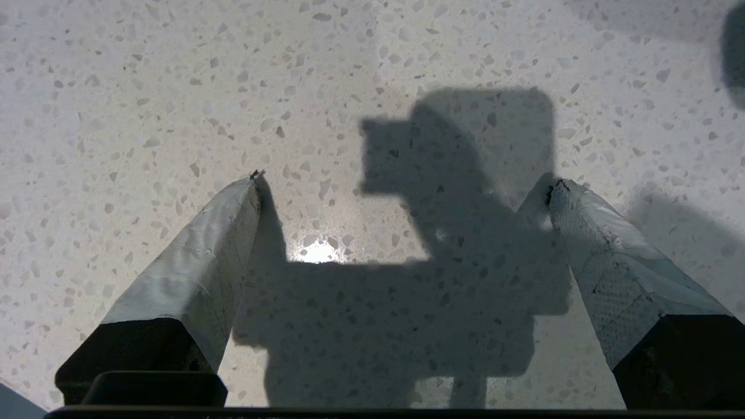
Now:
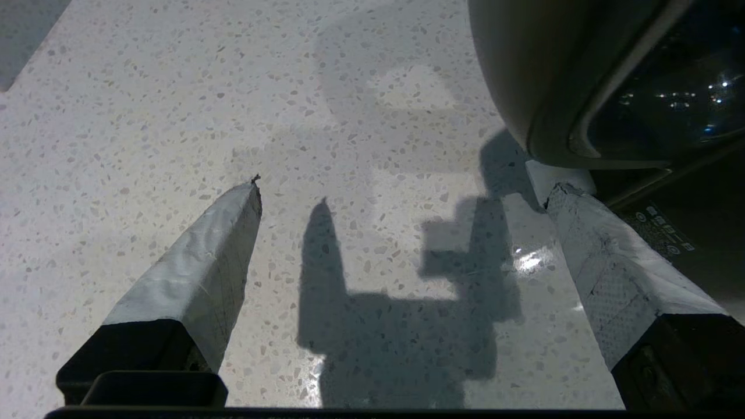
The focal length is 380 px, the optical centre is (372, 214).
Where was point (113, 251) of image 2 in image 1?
[183, 76]
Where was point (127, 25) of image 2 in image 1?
out of view
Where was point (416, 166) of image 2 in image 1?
[632, 22]
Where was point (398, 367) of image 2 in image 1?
[565, 284]
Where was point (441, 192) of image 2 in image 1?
[659, 68]
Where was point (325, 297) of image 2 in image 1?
[483, 184]
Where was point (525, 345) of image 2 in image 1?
[722, 280]
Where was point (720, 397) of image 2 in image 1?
on the gripper
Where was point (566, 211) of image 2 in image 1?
on the gripper
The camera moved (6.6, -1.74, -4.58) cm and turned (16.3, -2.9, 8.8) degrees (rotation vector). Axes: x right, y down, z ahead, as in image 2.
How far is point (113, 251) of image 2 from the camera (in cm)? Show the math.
Match in image 1: (183, 76)
Lens distortion: small
With the camera's turn undone = (183, 76) rotated by (-16.3, 2.9, -8.8) degrees = (205, 217)
Disparity in x = 205 - 113 = 92 px
Pixels from centre = 205 - 372 = -167 px
Depth = (focal length · move right - pixels from centre · move ahead) / disparity = (380 · 6.6 - (-167) · (-4.58)) / 92 = (2508 - 764.86) / 92 = 1743.14 / 92 = 18.9 cm
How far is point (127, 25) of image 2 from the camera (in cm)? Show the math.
Match in image 1: out of view, so can't triangulate
Estimated depth ≈ 22.1 cm
